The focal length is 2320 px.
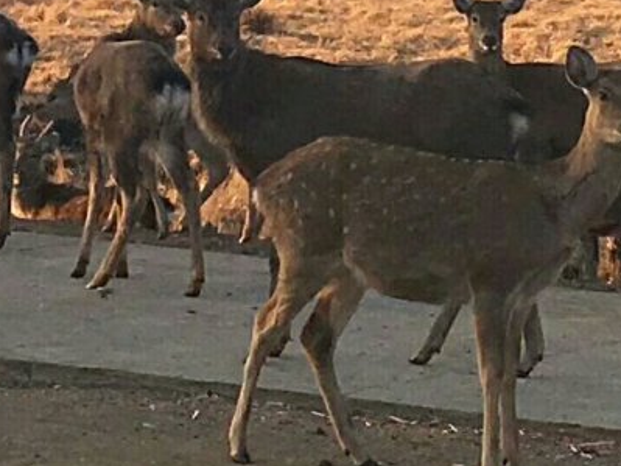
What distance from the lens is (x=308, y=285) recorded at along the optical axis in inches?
361

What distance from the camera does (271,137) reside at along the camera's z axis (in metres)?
12.4

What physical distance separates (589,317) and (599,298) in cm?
66

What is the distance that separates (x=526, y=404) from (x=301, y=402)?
98 centimetres

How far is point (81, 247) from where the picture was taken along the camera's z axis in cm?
1336

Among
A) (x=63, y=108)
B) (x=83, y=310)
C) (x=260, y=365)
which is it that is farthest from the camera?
(x=63, y=108)

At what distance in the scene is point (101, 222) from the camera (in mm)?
14964

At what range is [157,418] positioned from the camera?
9935 mm

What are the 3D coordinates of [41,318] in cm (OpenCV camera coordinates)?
(-137, 43, 1186)

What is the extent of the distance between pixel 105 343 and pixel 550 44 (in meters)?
16.5

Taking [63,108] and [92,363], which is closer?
[92,363]

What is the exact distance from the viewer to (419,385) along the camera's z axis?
34.1 feet

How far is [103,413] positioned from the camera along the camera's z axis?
394 inches

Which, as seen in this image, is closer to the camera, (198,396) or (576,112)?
(198,396)

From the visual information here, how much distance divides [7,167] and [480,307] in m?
6.05

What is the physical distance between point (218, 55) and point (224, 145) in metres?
0.51

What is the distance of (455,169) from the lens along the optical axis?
30.3 ft

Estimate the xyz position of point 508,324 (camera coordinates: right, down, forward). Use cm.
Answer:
(76, 35, 892)

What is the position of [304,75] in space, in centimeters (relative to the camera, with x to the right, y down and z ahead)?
(-3, -86, 1262)

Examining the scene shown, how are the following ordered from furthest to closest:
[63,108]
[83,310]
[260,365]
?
[63,108] → [83,310] → [260,365]

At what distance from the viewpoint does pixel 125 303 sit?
40.5 ft

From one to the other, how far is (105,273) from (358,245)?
3.89 metres

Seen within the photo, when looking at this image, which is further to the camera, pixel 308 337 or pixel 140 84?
pixel 140 84
